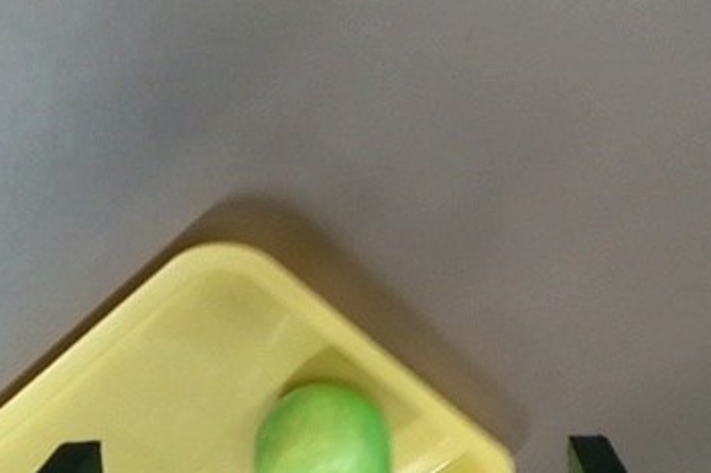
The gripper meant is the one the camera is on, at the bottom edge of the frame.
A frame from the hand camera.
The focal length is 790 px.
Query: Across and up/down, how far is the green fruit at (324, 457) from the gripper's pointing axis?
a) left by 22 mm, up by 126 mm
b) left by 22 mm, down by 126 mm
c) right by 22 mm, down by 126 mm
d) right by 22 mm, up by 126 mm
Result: b)
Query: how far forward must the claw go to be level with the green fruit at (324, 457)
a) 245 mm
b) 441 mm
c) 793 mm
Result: a)
